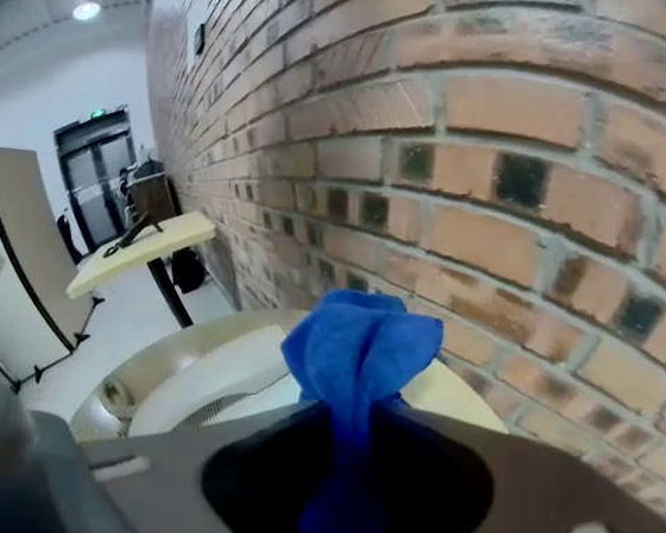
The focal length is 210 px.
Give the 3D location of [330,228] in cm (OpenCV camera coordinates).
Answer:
(-0.5, -6.1, 33.3)

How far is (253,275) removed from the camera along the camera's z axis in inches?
30.44

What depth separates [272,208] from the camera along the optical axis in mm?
457

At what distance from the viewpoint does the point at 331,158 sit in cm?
27.9

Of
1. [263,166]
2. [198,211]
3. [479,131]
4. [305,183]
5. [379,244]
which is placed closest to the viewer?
[479,131]

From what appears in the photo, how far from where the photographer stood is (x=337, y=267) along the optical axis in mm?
357

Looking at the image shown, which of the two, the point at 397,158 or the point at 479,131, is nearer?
the point at 479,131

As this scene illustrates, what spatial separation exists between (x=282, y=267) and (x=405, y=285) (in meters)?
0.350

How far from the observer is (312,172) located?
1.045 ft

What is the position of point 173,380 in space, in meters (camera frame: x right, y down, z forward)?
(-0.143, 0.094, 0.146)

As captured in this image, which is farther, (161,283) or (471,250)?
(161,283)

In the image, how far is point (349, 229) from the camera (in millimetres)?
302

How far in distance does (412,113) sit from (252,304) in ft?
3.270

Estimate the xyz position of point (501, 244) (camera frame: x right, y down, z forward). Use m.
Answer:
(0.149, -0.024, 0.157)

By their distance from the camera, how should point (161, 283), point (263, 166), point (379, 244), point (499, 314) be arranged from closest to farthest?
point (499, 314)
point (379, 244)
point (263, 166)
point (161, 283)

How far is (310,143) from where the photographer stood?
29.8cm

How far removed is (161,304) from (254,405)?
84.03 inches

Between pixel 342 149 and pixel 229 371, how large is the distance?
0.275 metres

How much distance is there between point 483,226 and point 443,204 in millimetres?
44

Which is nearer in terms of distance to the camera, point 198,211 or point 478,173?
point 478,173

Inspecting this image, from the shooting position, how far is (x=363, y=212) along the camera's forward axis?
10.70 inches

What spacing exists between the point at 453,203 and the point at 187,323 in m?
1.275

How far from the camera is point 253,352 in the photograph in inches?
6.41
